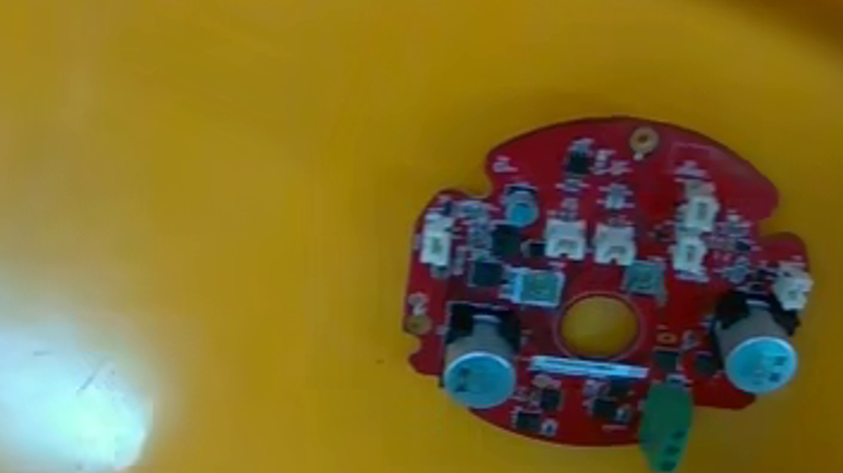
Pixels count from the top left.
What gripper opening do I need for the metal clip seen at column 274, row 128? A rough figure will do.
I can't tell, because I don't see any metal clip.
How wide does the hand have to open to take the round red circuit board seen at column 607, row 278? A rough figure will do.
Roughly 4 inches.
